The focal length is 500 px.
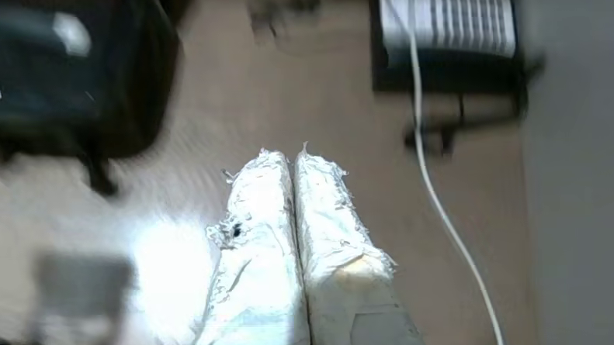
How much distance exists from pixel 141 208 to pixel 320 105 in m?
0.308

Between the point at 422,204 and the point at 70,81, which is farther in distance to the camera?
the point at 422,204

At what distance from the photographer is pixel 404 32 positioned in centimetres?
77.0

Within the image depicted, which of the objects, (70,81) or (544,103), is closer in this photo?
(70,81)

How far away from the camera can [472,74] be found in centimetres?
75.8

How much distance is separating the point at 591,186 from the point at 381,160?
26.2 centimetres

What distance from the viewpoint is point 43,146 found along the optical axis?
25.77 inches

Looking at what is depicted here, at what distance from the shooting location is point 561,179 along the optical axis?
2.257 ft

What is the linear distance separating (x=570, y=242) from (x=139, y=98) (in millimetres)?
572

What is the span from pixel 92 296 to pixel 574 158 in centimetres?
64.9

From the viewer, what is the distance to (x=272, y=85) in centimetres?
78.4

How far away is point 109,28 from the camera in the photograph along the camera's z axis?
613 mm

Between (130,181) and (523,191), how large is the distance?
0.569 meters

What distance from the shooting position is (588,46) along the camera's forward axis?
2.147ft

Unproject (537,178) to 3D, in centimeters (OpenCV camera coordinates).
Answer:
(31.8, 1.0, 74.5)

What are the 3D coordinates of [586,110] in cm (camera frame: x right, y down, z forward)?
(33.0, -7.3, 64.9)

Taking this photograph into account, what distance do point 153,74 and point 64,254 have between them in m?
0.282

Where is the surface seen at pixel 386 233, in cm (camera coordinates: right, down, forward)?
(11.2, 8.8, 73.3)

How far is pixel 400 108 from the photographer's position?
0.793 metres

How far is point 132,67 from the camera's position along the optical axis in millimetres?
608
